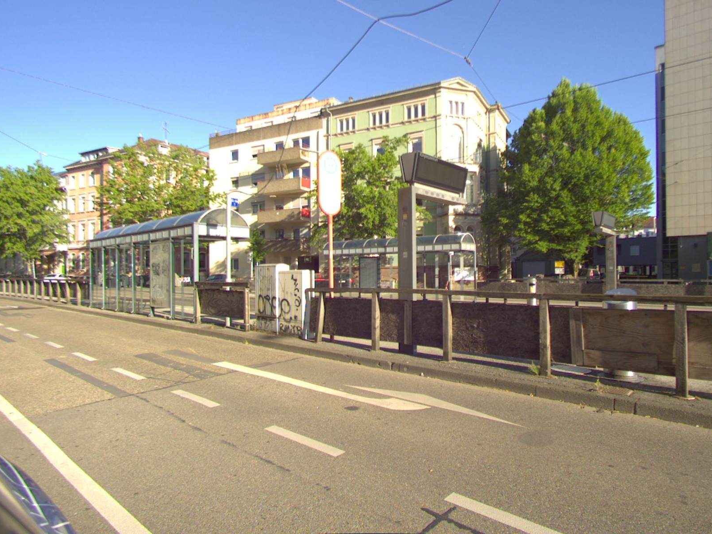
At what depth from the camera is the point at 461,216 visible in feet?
112

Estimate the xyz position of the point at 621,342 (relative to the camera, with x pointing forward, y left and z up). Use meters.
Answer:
(4.85, -2.98, -0.83)

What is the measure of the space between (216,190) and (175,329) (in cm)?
3934

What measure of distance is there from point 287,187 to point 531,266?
28.3 metres

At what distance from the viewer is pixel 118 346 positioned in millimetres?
9204

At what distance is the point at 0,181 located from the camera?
55220 millimetres

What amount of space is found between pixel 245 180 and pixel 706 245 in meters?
40.3

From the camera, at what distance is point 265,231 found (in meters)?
44.4

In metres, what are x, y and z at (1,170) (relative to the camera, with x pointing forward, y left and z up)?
(55.32, 42.44, 11.32)

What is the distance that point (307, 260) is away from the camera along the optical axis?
41928 mm

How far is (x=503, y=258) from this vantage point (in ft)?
131

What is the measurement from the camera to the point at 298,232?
4250 cm

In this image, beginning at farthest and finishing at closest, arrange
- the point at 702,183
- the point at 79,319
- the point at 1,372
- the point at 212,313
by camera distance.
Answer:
the point at 702,183
the point at 79,319
the point at 212,313
the point at 1,372

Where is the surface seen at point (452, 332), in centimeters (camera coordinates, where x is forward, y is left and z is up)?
(633, -139, -91)

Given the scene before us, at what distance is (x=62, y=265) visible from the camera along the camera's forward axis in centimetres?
6395

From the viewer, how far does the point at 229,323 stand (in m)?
10.9

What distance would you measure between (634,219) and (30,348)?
1355 inches

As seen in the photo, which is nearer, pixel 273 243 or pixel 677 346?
pixel 677 346

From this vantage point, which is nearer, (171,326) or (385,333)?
(385,333)

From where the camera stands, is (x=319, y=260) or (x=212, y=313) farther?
(x=319, y=260)

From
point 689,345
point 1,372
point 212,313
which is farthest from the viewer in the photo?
point 212,313

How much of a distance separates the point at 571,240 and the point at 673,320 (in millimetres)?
28168

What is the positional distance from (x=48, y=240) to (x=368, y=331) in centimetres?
6093
